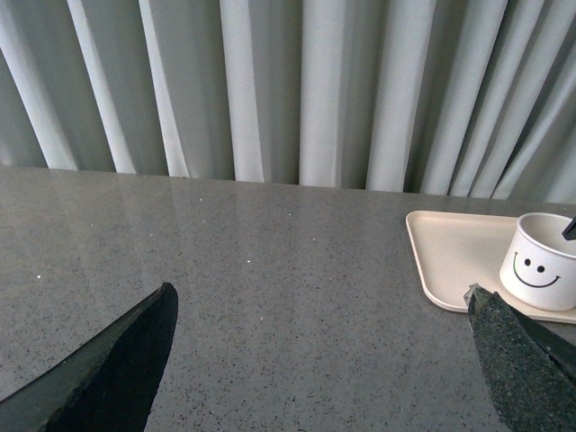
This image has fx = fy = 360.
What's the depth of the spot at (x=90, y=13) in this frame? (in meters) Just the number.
0.564
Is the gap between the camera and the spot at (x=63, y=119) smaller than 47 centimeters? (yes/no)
no
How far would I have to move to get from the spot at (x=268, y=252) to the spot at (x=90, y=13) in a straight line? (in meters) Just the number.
0.472
